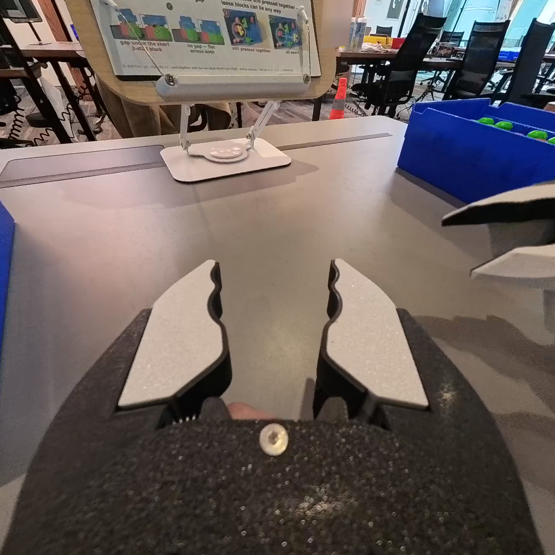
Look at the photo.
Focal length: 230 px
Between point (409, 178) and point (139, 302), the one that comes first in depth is point (139, 302).
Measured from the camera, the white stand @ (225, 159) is 43.9 cm away.
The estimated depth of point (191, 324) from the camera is 8.2 cm.
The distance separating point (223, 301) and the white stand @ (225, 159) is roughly 32.9 cm.
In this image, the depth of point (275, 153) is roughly 48.1 cm.
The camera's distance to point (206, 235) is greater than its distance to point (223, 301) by 6.8 cm.
